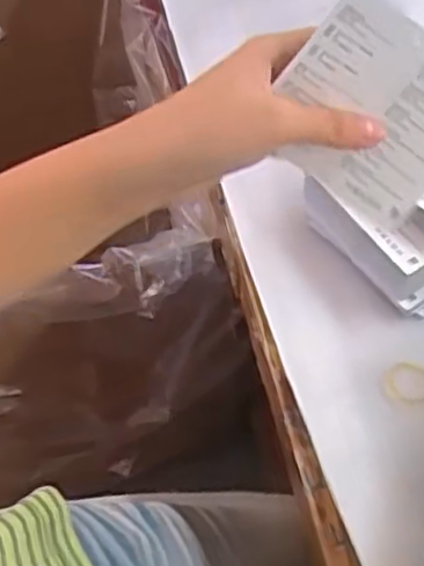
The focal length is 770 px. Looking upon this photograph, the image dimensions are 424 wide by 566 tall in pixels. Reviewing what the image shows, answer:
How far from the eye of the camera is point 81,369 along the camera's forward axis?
2.472ft

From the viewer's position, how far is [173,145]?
34.9 cm

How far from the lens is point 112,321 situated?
71.7 centimetres

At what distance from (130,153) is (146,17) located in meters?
0.58

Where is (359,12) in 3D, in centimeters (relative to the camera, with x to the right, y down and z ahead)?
(6.5, -12.0, 32.6)

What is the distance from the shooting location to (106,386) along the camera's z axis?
0.79 m

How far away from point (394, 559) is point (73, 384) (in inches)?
17.21

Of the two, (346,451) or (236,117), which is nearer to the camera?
(236,117)

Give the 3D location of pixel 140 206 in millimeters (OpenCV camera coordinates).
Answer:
(-33, -37, 365)

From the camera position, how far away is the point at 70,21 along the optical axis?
913mm

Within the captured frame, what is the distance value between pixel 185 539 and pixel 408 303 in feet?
0.68

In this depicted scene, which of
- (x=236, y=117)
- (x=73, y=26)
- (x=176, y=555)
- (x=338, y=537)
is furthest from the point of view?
(x=73, y=26)

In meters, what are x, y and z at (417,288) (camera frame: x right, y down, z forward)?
(0.126, 0.003, 0.460)

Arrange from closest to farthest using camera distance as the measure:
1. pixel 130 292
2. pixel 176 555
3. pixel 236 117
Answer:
pixel 236 117 → pixel 176 555 → pixel 130 292

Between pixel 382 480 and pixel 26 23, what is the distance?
2.386 ft

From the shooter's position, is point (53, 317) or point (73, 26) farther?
point (73, 26)

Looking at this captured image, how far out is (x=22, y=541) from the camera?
0.42m

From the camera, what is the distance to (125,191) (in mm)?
359

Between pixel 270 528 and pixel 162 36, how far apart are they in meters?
0.56

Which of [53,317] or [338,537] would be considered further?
[53,317]

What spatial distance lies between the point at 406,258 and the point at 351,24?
156mm

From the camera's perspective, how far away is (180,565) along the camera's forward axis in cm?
47.8

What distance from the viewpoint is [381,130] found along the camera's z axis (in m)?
0.36
